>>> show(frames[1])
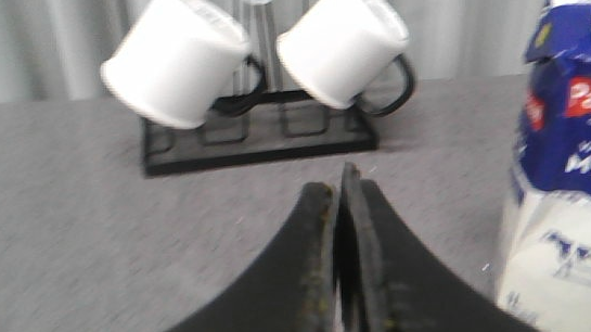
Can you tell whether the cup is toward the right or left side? left
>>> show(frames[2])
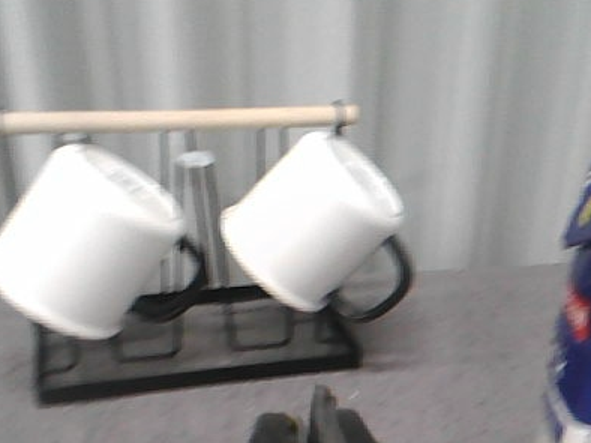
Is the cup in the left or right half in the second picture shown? left
